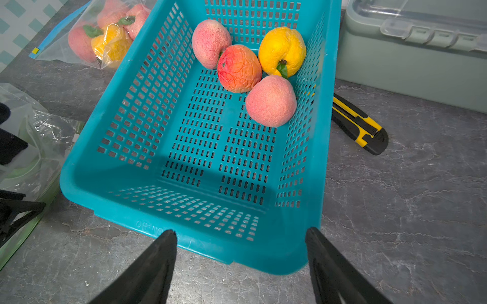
Is the teal basket at (173, 162) located left or right of the gripper in the camera view?
Options: right | left
Answer:
left
Answer left or right: which side of the yellow fruit at (283, 48) is the hand on in the photo?
Options: left | right
Answer:
left
Please say whether the peach at (271, 105) appears left or right of the teal basket at (173, 162) in the photo.
Options: left | right
Answer:
right
On the screen, to get to the teal basket at (173, 162), which vertical direction does the peach at (271, 105) need to take?
Options: up | down
Answer:
down
